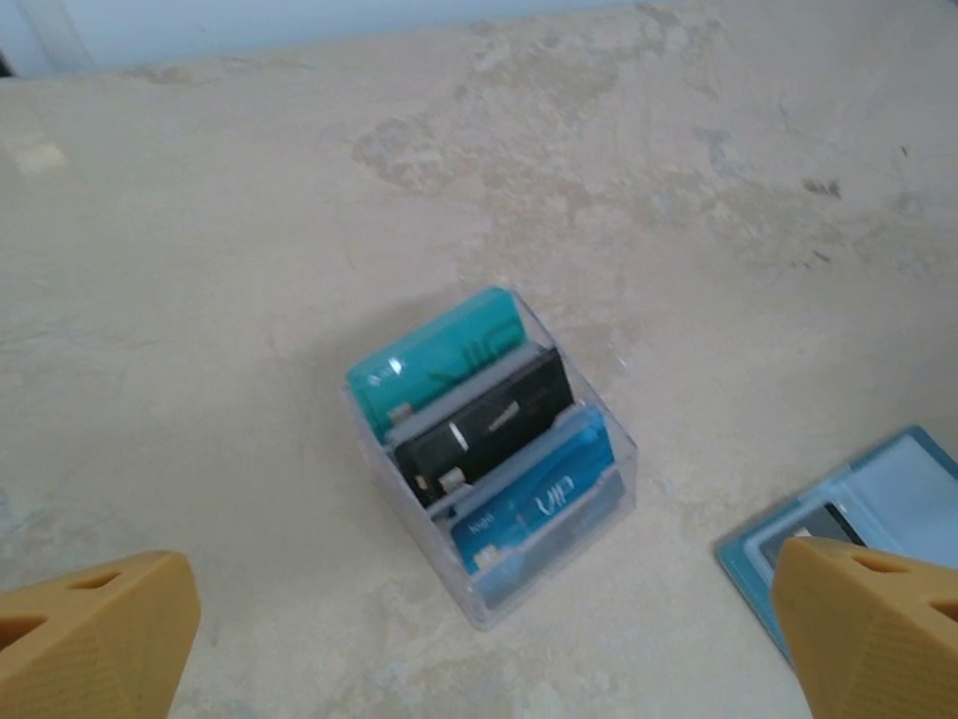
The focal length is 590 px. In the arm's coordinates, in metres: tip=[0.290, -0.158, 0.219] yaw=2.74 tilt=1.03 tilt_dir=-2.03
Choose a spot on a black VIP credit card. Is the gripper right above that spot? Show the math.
Black VIP credit card: pixel (503, 418)
Where the gripper would land: (436, 671)
Gap right in the picture ≈ 0.026 m
Gap up in the picture ≈ 0.101 m
Picture right, in the arm's axes = (cos(yaw), sin(yaw)) = (cos(2.74), sin(2.74)) = (-0.920, 0.391)
Picture up, in the arm's axes = (-sin(yaw), cos(yaw)) = (-0.391, -0.920)
Move = gap right · picture right + gap up · picture up = 0.026 · (-0.920, 0.391) + 0.101 · (-0.391, -0.920) = (-0.063, -0.083) m
Goal = tip + move = (0.290, -0.158) + (-0.063, -0.083) = (0.227, -0.241) m
Distance to move = √((-0.063)² + (-0.083)²) = 0.104 m
Lined up (within 0.02 m)? 0.104 ≥ 0.02, so no
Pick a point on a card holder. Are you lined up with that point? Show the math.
Card holder: pixel (544, 457)
Where the gripper would land: (436, 671)
Gap right in the picture ≈ 0.045 m
Gap up in the picture ≈ 0.084 m
Picture right, in the arm's axes = (cos(yaw), sin(yaw)) = (cos(2.74), sin(2.74)) = (-0.920, 0.391)
Picture up, in the arm's axes = (-sin(yaw), cos(yaw)) = (-0.391, -0.920)
Move = gap right · picture right + gap up · picture up = 0.045 · (-0.920, 0.391) + 0.084 · (-0.391, -0.920) = (-0.074, -0.060) m
Goal = tip + move = (0.290, -0.158) + (-0.074, -0.060) = (0.216, -0.218) m
Distance to move = √((-0.074)² + (-0.060)²) = 0.095 m
Lined up (within 0.02 m)? 0.095 ≥ 0.02, so no
